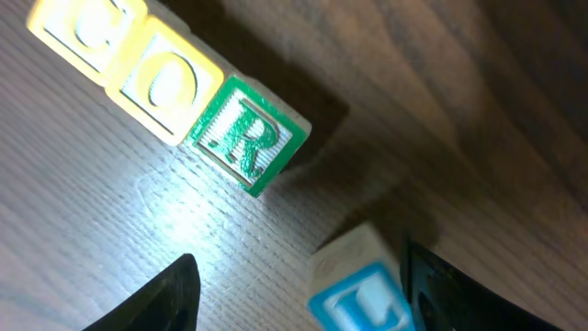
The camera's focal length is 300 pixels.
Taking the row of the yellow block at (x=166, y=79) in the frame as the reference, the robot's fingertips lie below it.
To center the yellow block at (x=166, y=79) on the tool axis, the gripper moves 38 mm to the left and 57 mm up.
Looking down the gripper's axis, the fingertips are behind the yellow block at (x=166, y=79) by 22 mm.
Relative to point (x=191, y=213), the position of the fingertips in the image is lower.
